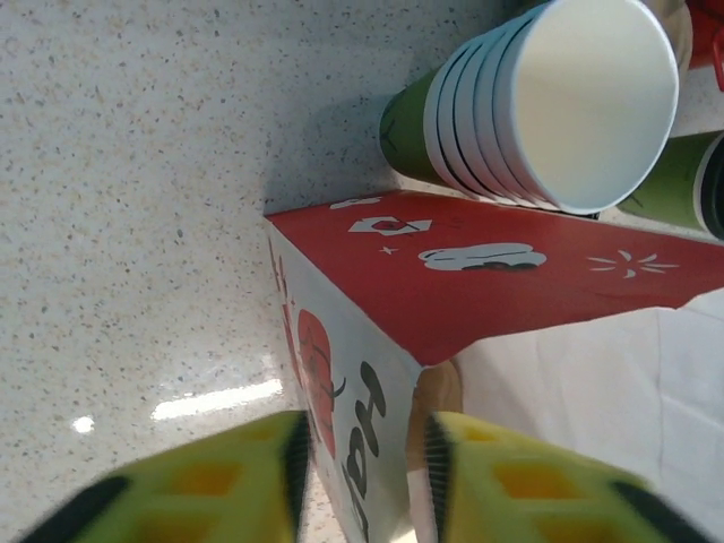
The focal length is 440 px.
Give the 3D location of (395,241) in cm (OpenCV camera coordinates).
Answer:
(1.3, -1.2, 17.4)

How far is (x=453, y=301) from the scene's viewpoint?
10.6 centimetres

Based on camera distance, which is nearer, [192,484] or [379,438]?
[192,484]

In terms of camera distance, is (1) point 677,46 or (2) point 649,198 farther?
(2) point 649,198

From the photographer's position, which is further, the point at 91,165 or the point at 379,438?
the point at 91,165

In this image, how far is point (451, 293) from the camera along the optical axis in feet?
0.365

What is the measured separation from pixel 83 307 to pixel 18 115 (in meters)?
0.119

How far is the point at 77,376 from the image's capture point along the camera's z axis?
0.955 feet

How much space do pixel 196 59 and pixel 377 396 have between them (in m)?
0.261

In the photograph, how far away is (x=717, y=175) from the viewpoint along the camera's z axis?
0.308m

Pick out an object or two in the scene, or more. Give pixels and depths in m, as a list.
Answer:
- red-and-white paper bag (509, 284): 0.114 m

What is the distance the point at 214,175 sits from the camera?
11.60 inches

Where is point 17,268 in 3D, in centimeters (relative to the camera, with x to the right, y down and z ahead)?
(-21.1, -0.1, 26.7)

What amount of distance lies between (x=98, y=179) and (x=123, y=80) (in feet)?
0.203

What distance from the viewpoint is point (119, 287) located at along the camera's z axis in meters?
0.289

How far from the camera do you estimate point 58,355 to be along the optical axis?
0.284 metres

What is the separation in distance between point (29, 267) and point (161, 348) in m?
0.094

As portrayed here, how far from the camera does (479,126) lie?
188 millimetres
